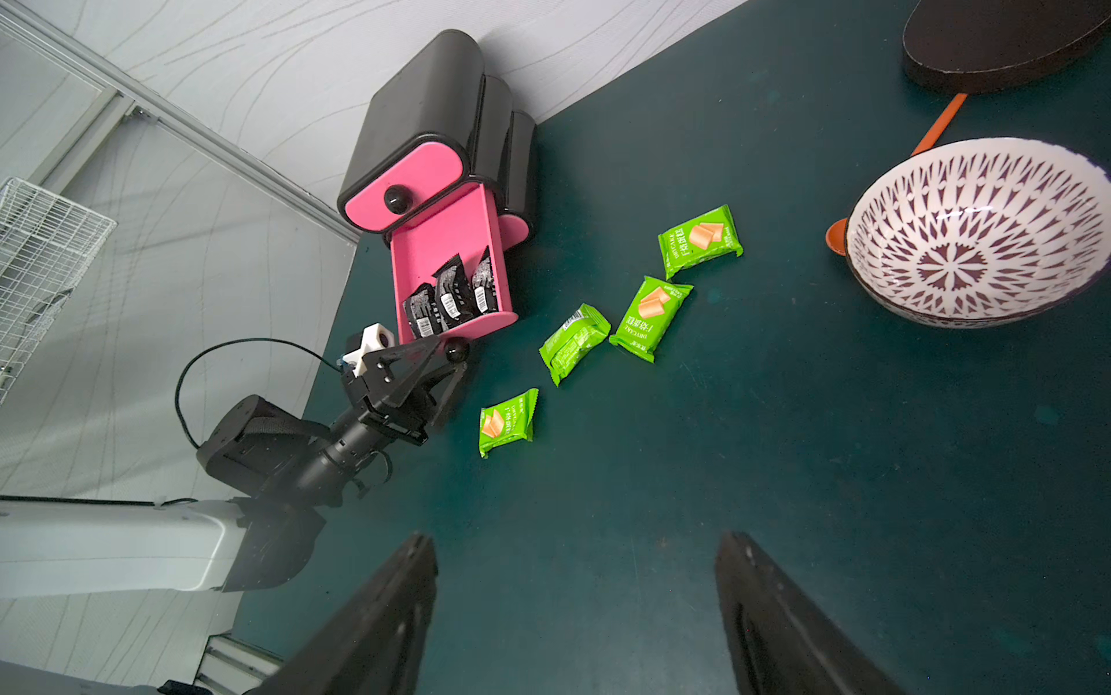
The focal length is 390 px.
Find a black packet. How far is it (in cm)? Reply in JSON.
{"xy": [457, 307], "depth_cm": 43.8}
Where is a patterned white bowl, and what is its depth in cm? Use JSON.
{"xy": [978, 235], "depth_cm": 25.6}
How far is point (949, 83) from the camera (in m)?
0.314
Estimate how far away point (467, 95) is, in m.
0.483
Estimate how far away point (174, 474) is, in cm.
64.2
